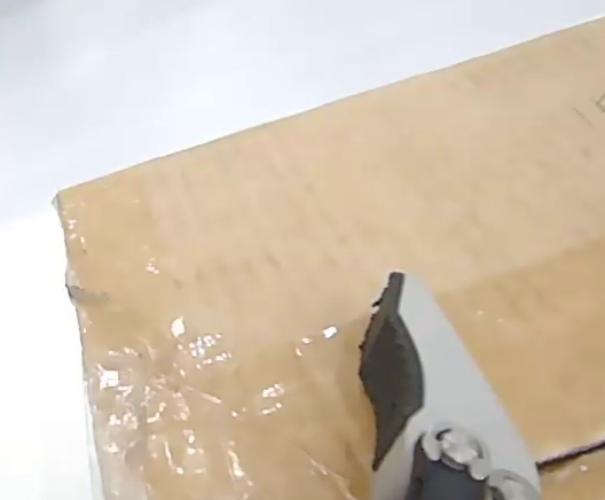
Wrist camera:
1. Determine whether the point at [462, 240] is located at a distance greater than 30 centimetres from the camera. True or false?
false
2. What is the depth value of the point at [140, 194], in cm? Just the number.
16
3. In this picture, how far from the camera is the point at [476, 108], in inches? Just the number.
7
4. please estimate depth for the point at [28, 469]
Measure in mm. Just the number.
257
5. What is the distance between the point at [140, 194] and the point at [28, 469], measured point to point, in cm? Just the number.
19
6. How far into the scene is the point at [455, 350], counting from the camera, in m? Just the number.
0.11
